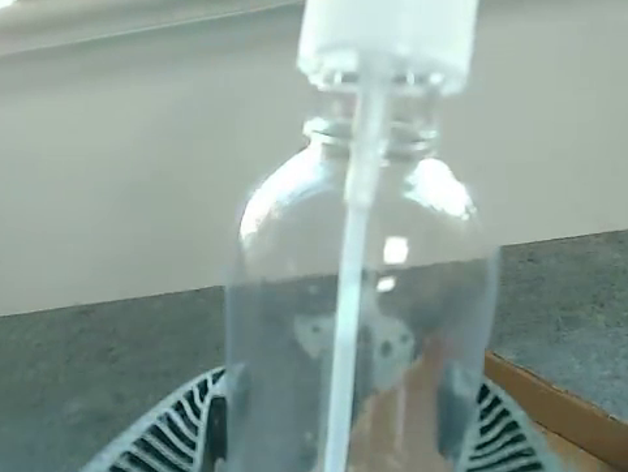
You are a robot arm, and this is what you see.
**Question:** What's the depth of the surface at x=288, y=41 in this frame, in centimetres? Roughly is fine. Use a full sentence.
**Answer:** The camera is separated from the surface at x=288, y=41 by 39 centimetres.

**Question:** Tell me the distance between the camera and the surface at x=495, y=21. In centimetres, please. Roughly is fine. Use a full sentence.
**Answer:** Along the camera's viewing axis, the surface at x=495, y=21 is 38 centimetres out.

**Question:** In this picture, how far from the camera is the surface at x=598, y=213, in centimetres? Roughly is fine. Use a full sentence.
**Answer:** Seen from the camera, the surface at x=598, y=213 lies at a depth of 49 centimetres.

